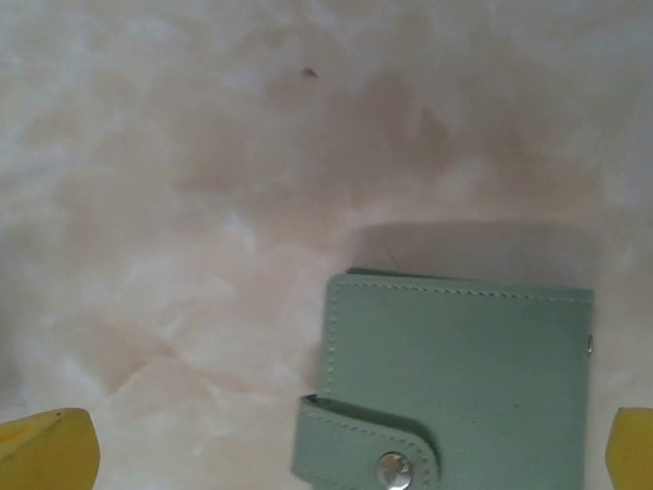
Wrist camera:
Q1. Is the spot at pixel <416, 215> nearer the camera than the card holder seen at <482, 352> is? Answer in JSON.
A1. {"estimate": false}

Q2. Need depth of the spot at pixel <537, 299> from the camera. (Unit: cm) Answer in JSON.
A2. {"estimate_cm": 14.1}

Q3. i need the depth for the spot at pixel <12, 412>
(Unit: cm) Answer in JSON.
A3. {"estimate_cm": 21.2}

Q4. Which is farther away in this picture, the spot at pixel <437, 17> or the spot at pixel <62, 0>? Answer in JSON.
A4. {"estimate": "spot at pixel <62, 0>"}

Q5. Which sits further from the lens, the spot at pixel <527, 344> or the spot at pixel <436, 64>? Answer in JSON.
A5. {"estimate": "spot at pixel <436, 64>"}

